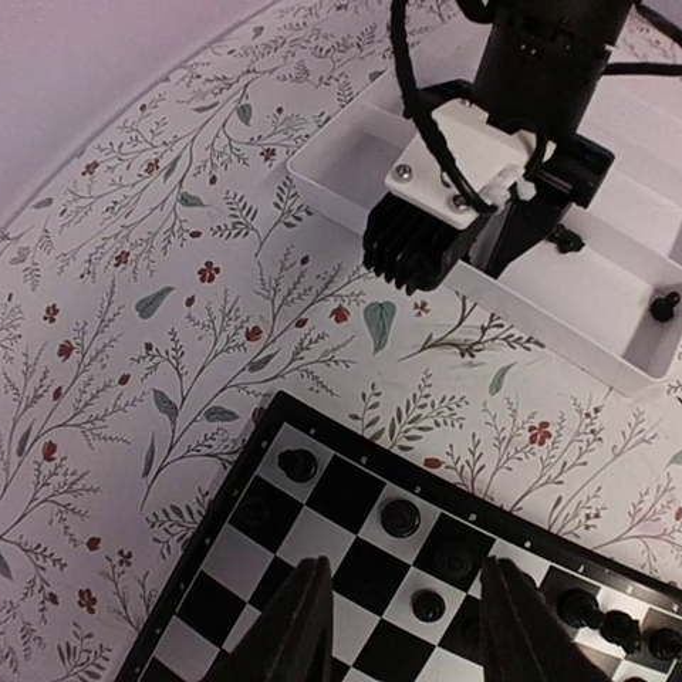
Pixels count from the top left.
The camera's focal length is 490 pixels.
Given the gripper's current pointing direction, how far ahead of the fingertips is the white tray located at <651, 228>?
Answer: Around 24.8 cm
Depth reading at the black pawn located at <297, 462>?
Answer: Around 23.6 cm
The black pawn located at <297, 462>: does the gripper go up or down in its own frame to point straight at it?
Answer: Down
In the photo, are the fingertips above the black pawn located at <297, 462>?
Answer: No
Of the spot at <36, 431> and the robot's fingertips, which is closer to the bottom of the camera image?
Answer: The robot's fingertips
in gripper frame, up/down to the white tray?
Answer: Up: 2.3 cm
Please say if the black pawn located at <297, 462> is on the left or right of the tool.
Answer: Left
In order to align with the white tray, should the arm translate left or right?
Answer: Right
